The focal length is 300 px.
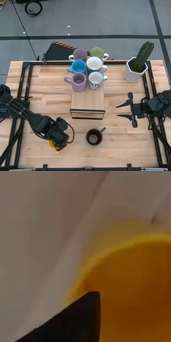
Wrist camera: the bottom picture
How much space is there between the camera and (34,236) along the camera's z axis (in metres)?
0.228

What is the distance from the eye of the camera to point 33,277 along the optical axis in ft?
0.778

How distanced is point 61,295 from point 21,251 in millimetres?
46

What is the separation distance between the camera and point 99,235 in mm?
227

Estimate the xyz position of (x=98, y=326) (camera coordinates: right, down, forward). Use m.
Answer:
(0.005, 0.023, 0.100)

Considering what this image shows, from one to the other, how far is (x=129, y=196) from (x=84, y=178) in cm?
3.5

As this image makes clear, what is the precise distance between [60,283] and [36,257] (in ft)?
0.091

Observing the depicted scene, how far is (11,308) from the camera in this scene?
24.4 cm

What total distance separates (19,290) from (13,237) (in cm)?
4.2

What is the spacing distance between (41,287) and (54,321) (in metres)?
0.161

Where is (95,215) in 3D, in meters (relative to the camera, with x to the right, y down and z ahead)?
(0.008, -0.031, 0.224)

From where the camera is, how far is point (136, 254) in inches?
8.91

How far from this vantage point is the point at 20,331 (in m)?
0.250

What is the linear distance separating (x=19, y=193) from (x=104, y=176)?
6.1 centimetres

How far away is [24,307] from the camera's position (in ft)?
0.800

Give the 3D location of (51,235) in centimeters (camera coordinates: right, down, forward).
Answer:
(-2.4, -1.6, 22.8)

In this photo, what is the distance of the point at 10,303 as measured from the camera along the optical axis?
9.57 inches

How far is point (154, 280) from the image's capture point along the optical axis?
0.759 feet
